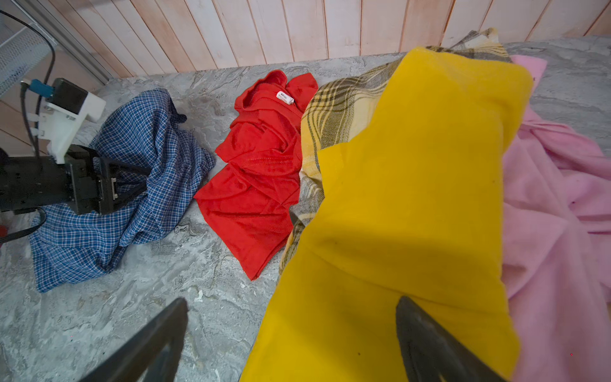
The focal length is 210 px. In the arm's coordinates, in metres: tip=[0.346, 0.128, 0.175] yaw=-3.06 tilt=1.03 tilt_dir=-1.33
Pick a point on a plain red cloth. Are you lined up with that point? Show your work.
Plain red cloth: pixel (261, 172)
Where the gripper would land if it went straight down: (312, 314)
Error right in the image: about -0.073 m
Error up in the image: about 0.164 m
Image right, in the arm's axes = (cos(yaw), sin(yaw)) = (cos(-3.06), sin(-3.06)) = (-0.997, -0.082)
Image up, in the arm's axes = (-sin(yaw), cos(yaw)) = (0.082, -0.997)
Move = error right * image right + error up * image up = -0.073 * (-0.997, -0.082) + 0.164 * (0.082, -0.997) = (0.086, -0.158) m
Goal = tip + move = (0.346, 0.128) + (0.086, -0.158) = (0.432, -0.030) m
Distance to move = sqrt(0.086^2 + (-0.158)^2) = 0.180 m
Lined up (within 0.02 m)? 0.180 >= 0.02, so no
